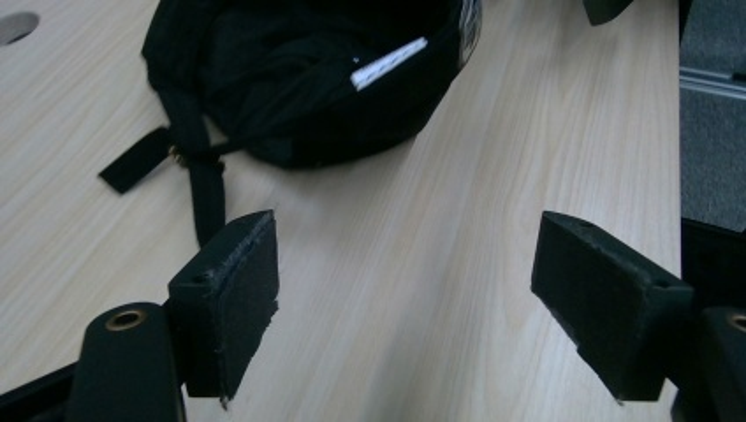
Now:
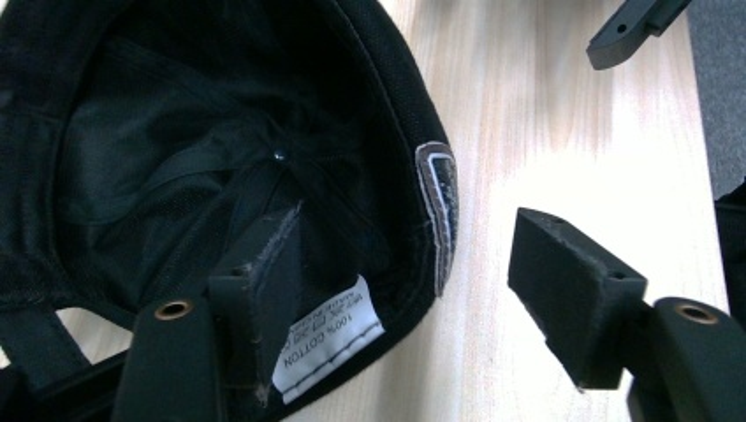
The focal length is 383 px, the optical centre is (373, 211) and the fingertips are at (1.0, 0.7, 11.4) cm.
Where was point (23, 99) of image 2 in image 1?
out of view
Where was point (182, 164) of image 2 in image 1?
[284, 52]
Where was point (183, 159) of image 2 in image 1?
[286, 50]
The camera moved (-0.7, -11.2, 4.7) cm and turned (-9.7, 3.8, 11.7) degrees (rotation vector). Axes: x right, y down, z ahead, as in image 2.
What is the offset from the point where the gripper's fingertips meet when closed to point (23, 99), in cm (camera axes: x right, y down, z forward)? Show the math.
Same point in image 1: out of view, so can't triangulate
Depth ~ 17.5 cm
Right of the camera = (x - centre x) * depth / focal length = (23 - 373) * 17.5 / 383 = -16.0 cm
Down from the camera = (y - centre y) * depth / focal length = (99 - 211) * 17.5 / 383 = -5.1 cm
From the fingertips = (right, down, depth) - fingertips = (-16.0, -5.1, 17.5) - (1.0, 0.7, 11.4) = (-17.0, -5.8, 6.1) cm
If I closed now, would that point be between the fingertips? no
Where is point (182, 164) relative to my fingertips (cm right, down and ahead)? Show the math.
Same point in image 1: (284, 52)
Lens distortion: small
Without the rotation = (284, 52) rotated by (9.7, -3.8, -11.7) degrees = (207, -7)
Shift in y = -7 - 164 = -171 px
Pixels from centre = -7 - 211 = -218 px
Depth = (focal length * move down - pixels from centre * move ahead) / shift = (383 * (-11.2) - (-218) * 4.7) / (-171) = (-4289.6 - (-1024.6)) / (-171) = -3265 / (-171) = 19.1 cm
Right of the camera = (x - centre x) * depth / focal length = (182 - 373) * 19.1 / 383 = -9.5 cm
Down from the camera = (y - centre y) * depth / focal length = (164 - 211) * 19.1 / 383 = -2.3 cm
From the fingertips = (right, down, depth) - fingertips = (-9.5, -2.3, 19.1) - (1.0, 0.7, 11.4) = (-10.5, -3.0, 7.7) cm
If I closed now, would that point be between the fingertips? no
